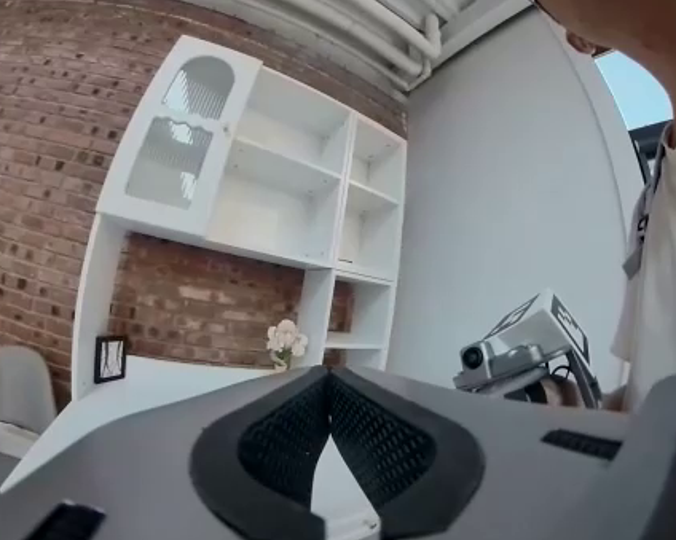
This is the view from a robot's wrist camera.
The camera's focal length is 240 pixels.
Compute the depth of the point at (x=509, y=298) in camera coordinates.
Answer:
Maybe 853 millimetres.
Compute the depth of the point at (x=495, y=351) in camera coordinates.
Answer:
Maybe 171 millimetres.
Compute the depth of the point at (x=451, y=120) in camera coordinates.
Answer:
Maybe 1173 millimetres.
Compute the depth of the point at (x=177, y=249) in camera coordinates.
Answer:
Maybe 794 millimetres.
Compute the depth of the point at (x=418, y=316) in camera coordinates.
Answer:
Maybe 1193 millimetres.
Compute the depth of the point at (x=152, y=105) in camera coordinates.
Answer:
Maybe 476 millimetres.
